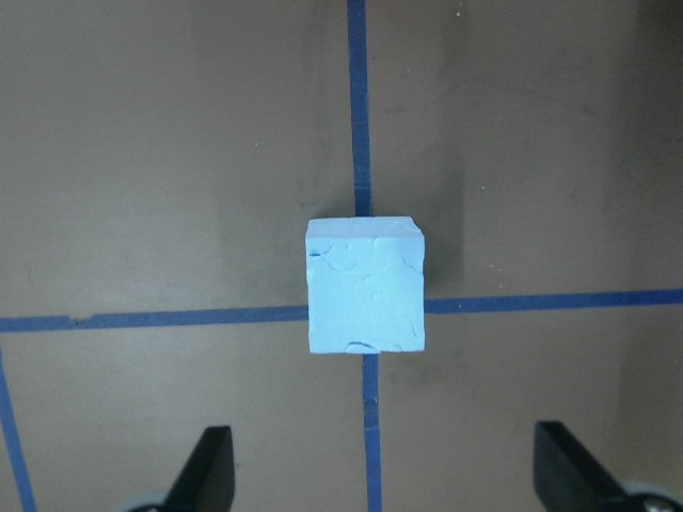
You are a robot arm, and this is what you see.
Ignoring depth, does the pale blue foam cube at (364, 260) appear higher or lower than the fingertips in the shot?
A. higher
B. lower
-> A
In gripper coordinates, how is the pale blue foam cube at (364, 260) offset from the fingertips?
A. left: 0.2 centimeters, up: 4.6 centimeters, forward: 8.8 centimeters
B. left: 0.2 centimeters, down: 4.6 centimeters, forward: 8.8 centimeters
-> A
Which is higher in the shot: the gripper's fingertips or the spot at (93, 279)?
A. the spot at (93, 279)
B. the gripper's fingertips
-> A
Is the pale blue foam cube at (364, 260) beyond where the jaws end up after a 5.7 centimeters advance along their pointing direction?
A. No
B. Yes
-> B
